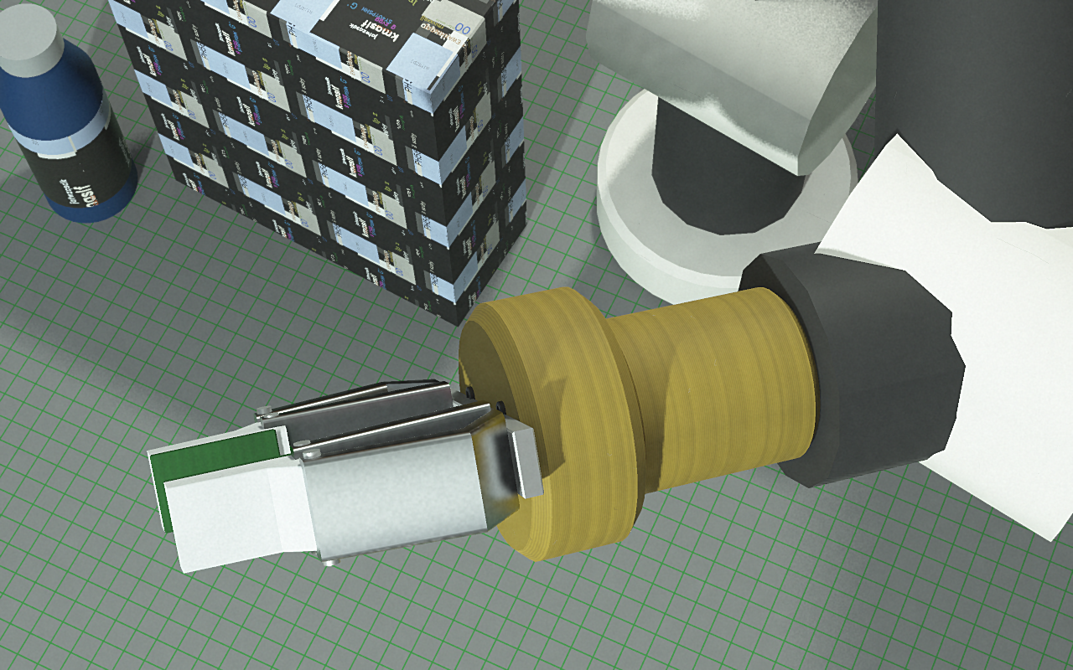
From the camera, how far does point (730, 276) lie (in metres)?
0.824

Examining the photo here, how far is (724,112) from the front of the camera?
2.358 feet

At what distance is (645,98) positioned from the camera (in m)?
0.867

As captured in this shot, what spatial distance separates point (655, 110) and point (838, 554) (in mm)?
230

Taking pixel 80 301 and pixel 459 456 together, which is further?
pixel 80 301

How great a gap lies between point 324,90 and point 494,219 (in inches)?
5.17

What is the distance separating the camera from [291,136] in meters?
0.773

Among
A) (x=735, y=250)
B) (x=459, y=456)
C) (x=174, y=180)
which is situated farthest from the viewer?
(x=174, y=180)

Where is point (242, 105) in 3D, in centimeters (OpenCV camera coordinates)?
(-12.7, -10.0, 77.3)

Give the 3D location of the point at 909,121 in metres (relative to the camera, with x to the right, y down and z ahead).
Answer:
(0.113, -0.065, 0.541)

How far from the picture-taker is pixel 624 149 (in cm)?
85.5

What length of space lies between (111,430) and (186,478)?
377mm

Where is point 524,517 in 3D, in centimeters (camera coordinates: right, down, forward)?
(-0.3, 5.2, 50.3)

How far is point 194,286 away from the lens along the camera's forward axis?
86.5 centimetres

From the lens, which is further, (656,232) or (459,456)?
(656,232)

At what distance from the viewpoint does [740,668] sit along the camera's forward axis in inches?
30.62

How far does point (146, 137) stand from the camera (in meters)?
0.903

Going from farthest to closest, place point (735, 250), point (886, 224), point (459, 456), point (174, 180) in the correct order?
point (174, 180)
point (735, 250)
point (886, 224)
point (459, 456)

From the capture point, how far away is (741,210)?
814mm

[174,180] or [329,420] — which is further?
[174,180]

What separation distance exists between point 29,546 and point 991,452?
1.516 ft

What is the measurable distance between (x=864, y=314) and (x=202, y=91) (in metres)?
0.375

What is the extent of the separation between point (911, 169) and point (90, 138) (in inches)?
17.03
